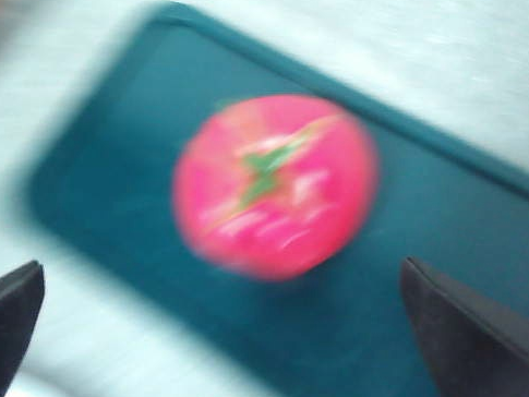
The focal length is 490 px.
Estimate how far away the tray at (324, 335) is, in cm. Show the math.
True size ≈ 14.8 cm
Opposite edges: (232, 357), (363, 96)
Apparent size = sqrt((363 - 232)^2 + (357 - 96)^2) = 292 px
Depth = focal length * true size / apparent size = 490 * 14.8 / 292 = 24.8 cm
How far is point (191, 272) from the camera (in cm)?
24.0
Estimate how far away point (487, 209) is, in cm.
24.0
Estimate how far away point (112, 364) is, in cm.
23.3
